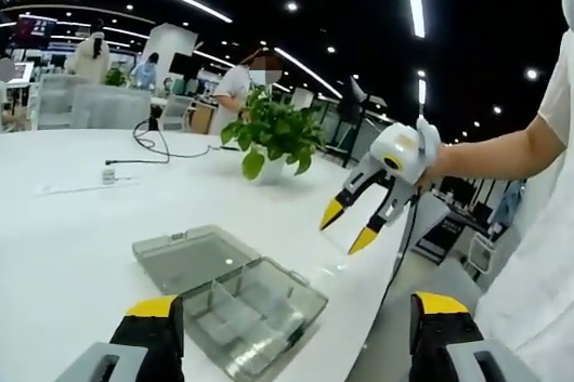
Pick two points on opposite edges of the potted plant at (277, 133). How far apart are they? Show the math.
True span ≈ 27.6 cm
Opposite edges: (246, 176), (295, 109)
Apparent span = √((295 − 246)² + (176 − 109)²) = 83 px
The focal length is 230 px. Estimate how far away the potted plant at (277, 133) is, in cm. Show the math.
Depth = focal length × true span / apparent span = 230 × 27.6 / 83 = 76.5 cm
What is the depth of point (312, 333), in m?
0.276
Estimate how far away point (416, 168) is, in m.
0.253
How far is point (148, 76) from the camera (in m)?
2.884
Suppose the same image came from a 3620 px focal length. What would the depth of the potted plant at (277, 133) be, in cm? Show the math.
Depth = focal length × true span / apparent span = 3620 × 27.6 / 83 = 1203.8 cm
